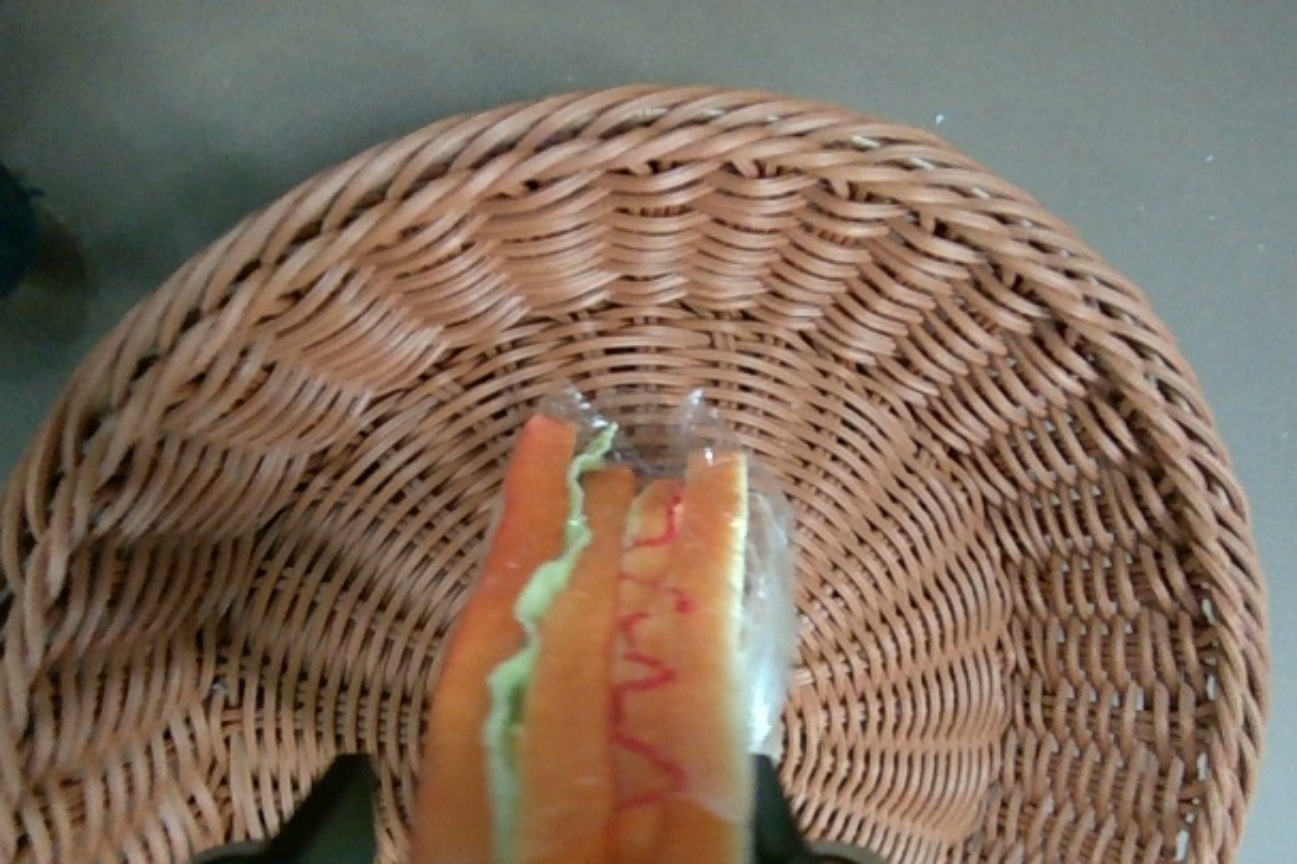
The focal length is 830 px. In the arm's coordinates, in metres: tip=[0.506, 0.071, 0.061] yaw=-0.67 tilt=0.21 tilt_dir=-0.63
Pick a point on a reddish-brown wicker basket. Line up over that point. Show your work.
Reddish-brown wicker basket: pixel (222, 564)
Where the gripper would land: (558, 788)
Offset right in the image ≈ -0.069 m
Offset up in the image ≈ 0.040 m
Image right, in the arm's axes = (cos(yaw), sin(yaw)) = (cos(-0.67), sin(-0.67)) = (0.784, -0.621)
Image up, in the arm's axes = (-sin(yaw), cos(yaw)) = (0.621, 0.784)
Move = offset right * image right + offset up * image up = -0.069 * (0.784, -0.621) + 0.040 * (0.621, 0.784) = (-0.029, 0.074) m
Goal = tip + move = (0.506, 0.071) + (-0.029, 0.074) = (0.477, 0.145) m
Distance to move = sqrt((-0.029)^2 + 0.074^2) = 0.079 m
Lined up before moving (within 0.02 m)? 0.079 >= 0.02, so no
